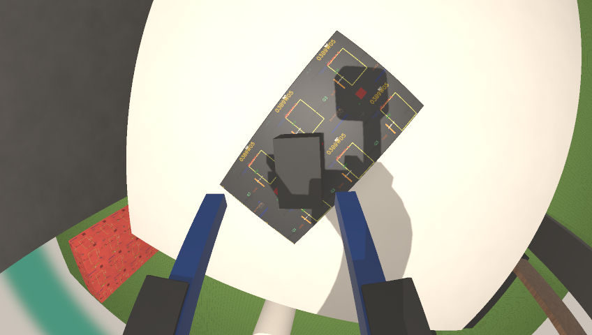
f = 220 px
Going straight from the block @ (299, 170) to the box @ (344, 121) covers 7.0 centimetres.
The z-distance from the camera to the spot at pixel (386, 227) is 31.2 centimetres.
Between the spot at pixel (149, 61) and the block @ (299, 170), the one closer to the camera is the block @ (299, 170).
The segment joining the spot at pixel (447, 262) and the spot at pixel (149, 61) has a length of 63.6 centimetres.
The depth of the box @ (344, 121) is 22.2 centimetres.
